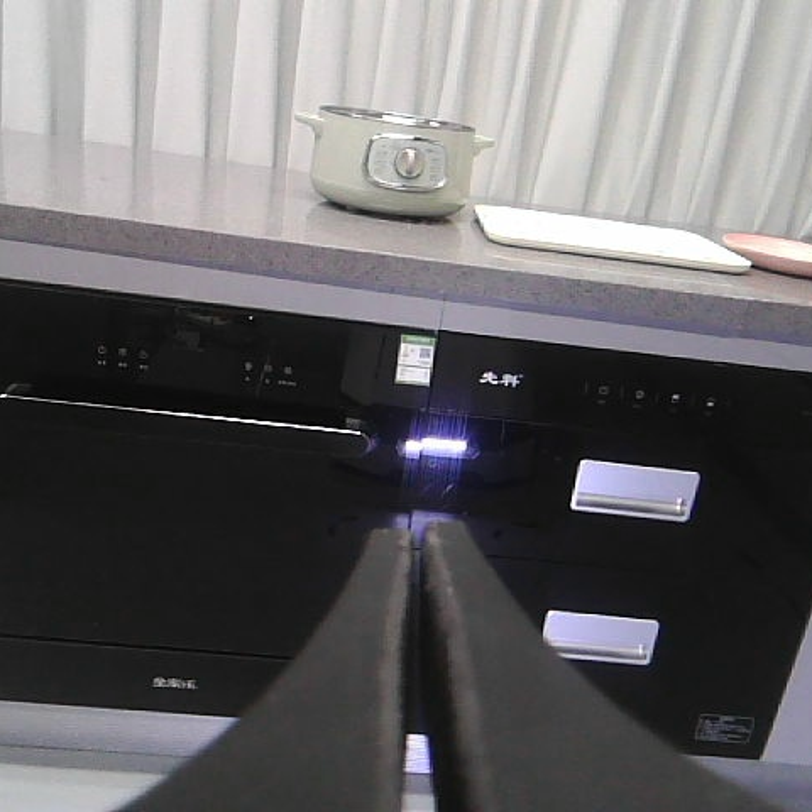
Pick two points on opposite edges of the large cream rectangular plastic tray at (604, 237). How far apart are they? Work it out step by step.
Actual size: about 38.2 cm
Endpoints: (481, 222), (736, 254)
Apparent size = sqrt((736 - 481)^2 + (254 - 222)^2) = 257 px
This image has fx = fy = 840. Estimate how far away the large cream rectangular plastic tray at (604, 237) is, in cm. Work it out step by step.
Distance = focal length * actual size / apparent size = 840 * 38.2 / 257 = 124.9 cm
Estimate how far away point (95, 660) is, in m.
1.18
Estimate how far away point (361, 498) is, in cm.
111.0
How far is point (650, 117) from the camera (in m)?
1.57
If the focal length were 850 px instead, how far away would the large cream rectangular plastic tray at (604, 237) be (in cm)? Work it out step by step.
Distance = focal length * actual size / apparent size = 850 * 38.2 / 257 = 126.3 cm
